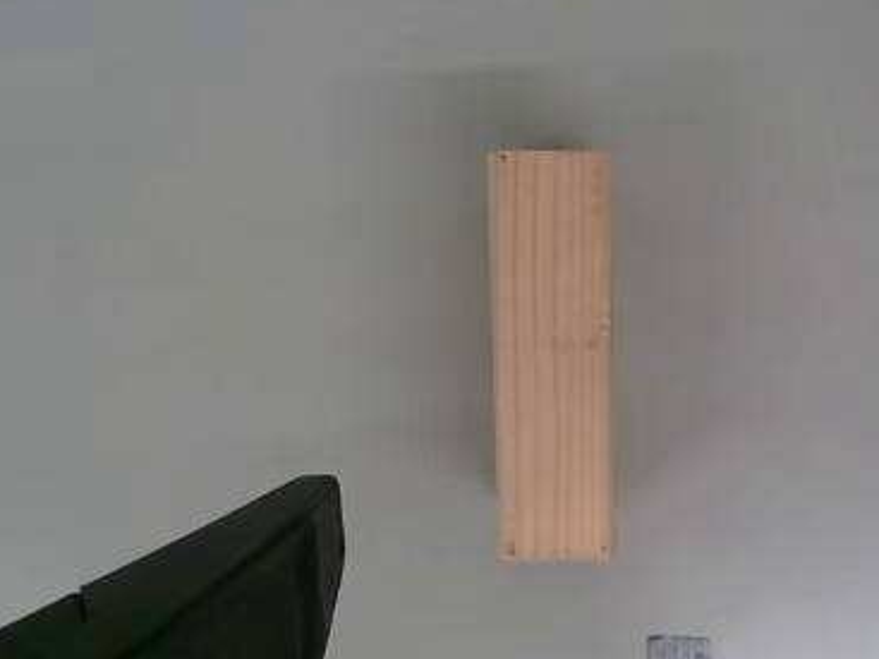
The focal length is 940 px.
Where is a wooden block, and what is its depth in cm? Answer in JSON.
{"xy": [549, 197], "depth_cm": 27.7}
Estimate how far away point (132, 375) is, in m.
0.348
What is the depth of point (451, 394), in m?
0.348
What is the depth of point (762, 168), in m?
0.338
